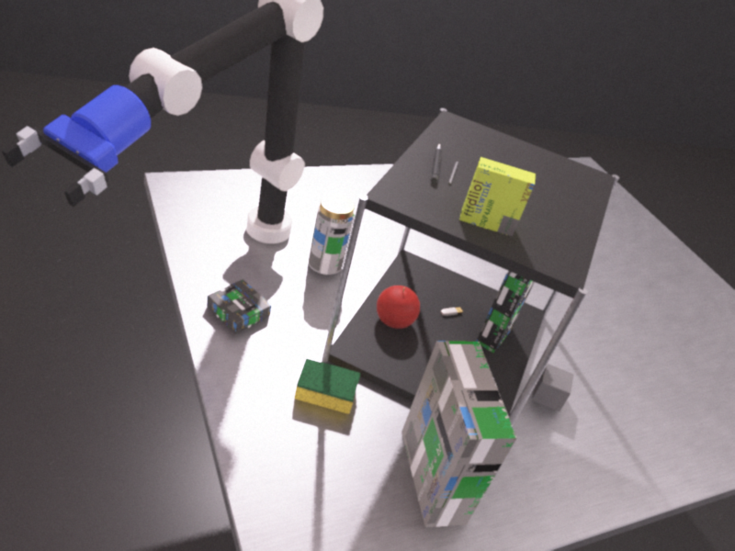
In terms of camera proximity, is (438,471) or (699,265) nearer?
(438,471)

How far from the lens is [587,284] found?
1.419 metres

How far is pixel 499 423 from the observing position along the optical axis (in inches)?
31.70

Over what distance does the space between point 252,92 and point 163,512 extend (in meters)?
2.275

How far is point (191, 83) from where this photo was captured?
3.122 ft

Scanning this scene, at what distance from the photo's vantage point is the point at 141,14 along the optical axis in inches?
117.89

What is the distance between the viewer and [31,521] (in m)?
1.549

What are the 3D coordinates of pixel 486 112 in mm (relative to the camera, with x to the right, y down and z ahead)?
(654, -896, 3638)

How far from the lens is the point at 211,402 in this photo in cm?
99.4

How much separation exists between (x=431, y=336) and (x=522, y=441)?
23.6 centimetres

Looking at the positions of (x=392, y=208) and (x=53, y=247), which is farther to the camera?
(x=53, y=247)

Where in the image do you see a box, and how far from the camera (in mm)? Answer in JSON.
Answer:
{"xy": [497, 196], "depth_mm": 865}

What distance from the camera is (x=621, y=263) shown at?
1508mm

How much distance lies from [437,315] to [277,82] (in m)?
0.498

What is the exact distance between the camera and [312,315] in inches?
46.38

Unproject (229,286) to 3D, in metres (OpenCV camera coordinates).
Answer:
(-0.241, 0.018, 1.152)

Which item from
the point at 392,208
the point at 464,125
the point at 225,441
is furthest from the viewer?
the point at 464,125

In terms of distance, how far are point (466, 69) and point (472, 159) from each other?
8.494 ft
